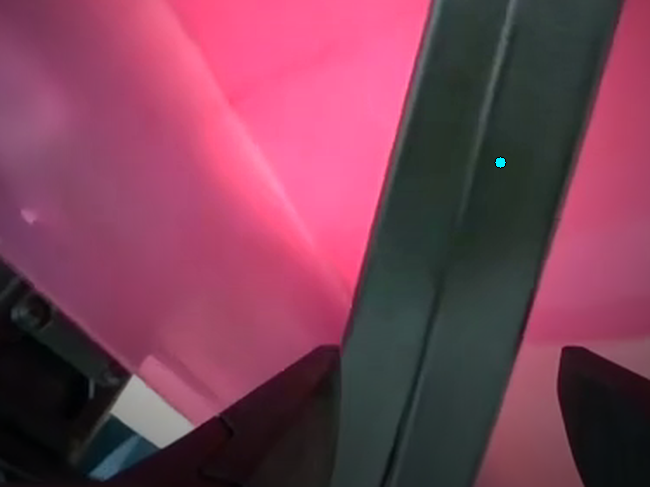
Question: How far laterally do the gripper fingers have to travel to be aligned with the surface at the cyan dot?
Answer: 0.7 centimetres to the right.

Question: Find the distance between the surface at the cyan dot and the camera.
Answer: Around 9.6 centimetres.

